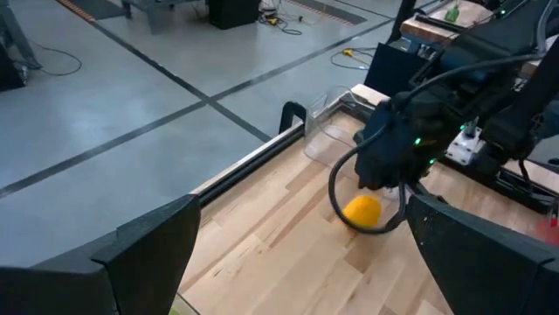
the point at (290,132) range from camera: 663 mm
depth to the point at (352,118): 762 mm
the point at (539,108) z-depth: 491 mm
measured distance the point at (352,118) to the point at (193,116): 1637 mm
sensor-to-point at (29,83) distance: 2217 mm
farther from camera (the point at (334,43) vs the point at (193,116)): The point at (334,43)
